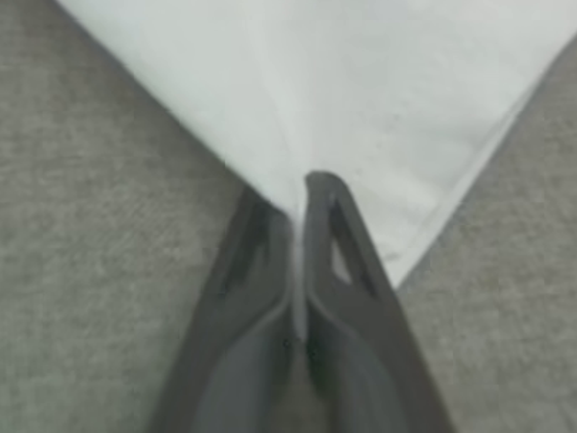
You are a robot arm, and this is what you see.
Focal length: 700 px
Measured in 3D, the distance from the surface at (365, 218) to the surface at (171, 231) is 1.1 in.
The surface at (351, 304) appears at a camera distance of 3.1 in.
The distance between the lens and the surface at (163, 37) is 3.9 in.
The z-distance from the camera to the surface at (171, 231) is 3.8 in.
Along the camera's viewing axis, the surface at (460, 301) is 4.0 in out.
